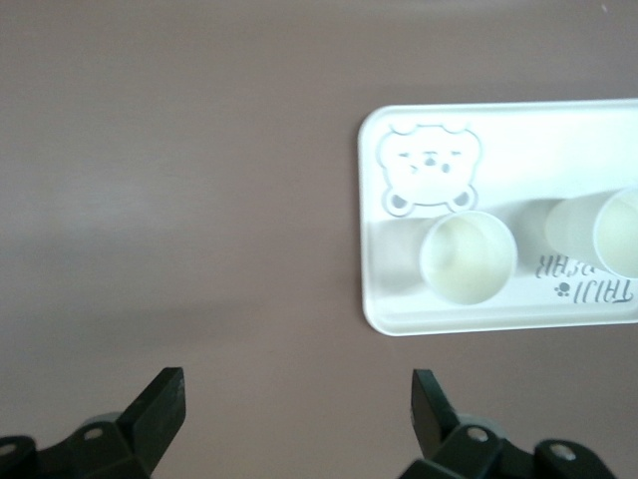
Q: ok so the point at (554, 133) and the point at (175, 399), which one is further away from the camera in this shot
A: The farther one is the point at (554, 133).
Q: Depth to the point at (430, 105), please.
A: It's roughly 361 millimetres from the lens.
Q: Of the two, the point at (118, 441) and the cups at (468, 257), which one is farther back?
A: It would be the cups at (468, 257).
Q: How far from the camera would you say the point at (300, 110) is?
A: Approximately 368 millimetres.
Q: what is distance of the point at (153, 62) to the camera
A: Estimated at 358 millimetres.
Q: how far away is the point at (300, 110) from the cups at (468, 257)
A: roughly 219 millimetres
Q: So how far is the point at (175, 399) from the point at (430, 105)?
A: Best guess: 327 millimetres.
